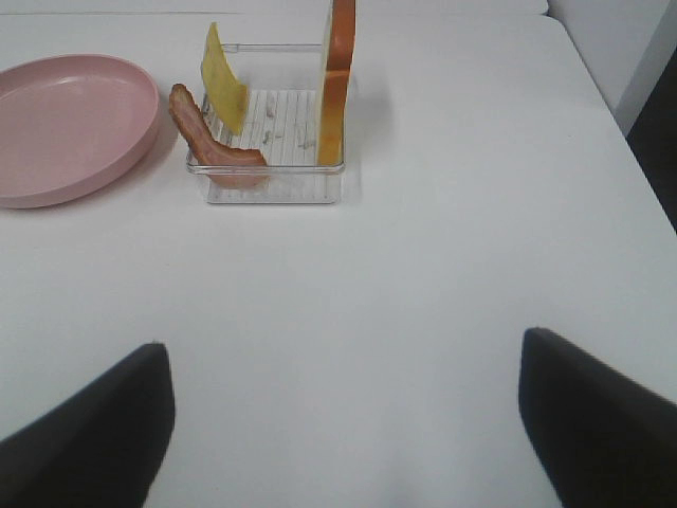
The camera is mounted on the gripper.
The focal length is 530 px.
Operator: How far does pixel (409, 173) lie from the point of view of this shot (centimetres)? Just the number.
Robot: 50
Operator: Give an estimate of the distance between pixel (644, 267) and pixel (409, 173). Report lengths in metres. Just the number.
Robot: 0.21
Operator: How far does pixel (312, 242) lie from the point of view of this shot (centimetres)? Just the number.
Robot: 45
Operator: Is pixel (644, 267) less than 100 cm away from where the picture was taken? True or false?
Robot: True.
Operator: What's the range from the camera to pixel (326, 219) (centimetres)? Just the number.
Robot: 47
